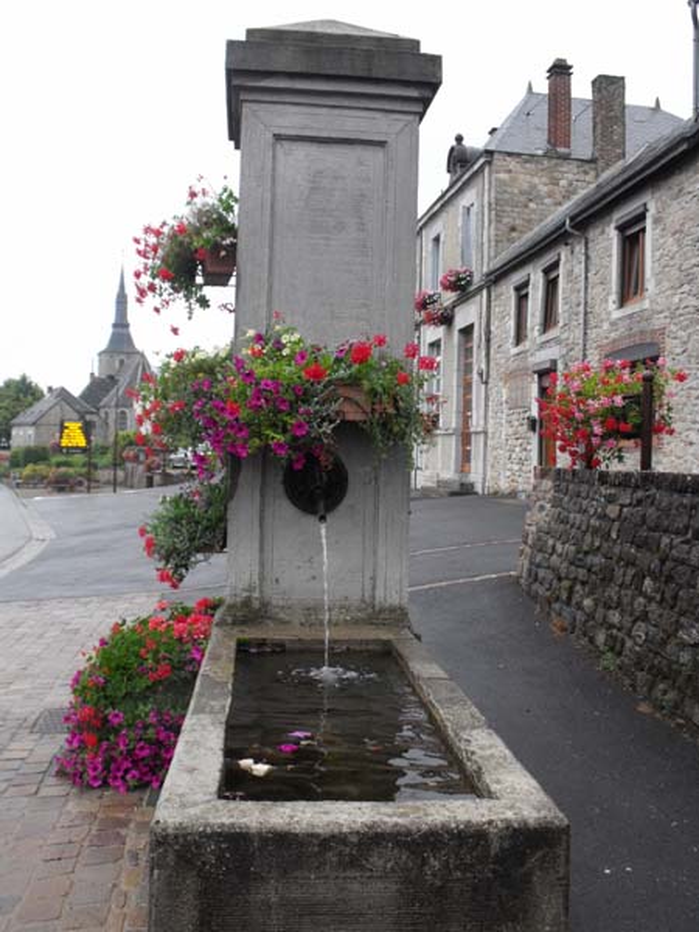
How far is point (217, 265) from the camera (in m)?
4.77
